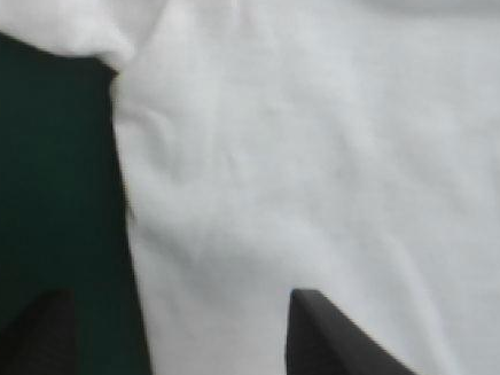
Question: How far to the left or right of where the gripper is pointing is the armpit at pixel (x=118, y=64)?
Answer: I'd say 1.5 centimetres to the left.

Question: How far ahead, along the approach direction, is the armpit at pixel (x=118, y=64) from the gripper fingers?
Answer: 2.9 centimetres ahead.

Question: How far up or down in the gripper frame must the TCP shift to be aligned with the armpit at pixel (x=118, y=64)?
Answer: Offset is 5.1 centimetres up.

